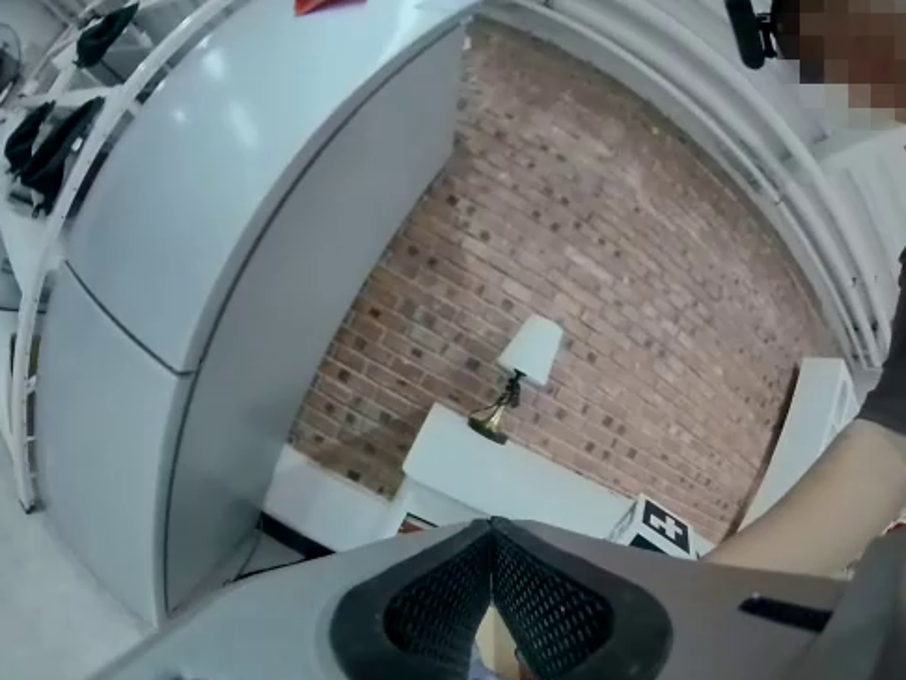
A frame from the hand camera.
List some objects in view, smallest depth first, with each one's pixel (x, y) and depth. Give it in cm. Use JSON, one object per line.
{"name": "white side table", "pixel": [453, 474], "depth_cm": 40.0}
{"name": "table lamp", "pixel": [530, 354], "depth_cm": 77.2}

